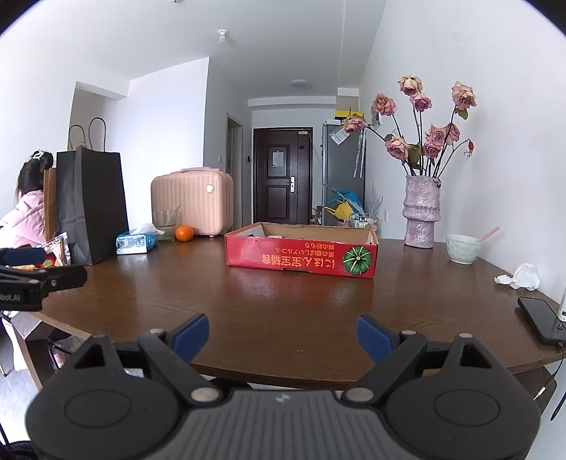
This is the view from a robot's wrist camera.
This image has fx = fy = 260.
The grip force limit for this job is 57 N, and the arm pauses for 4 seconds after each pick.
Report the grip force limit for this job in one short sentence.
The grip force limit is 57 N.
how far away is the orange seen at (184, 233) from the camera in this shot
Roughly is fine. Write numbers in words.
Eight hundred forty-one millimetres.
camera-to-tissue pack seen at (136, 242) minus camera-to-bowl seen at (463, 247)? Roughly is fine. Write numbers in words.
Ninety-four millimetres.
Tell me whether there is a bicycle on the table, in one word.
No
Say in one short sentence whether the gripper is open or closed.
The gripper is open.
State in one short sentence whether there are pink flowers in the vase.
Yes, there are pink flowers in the vase.
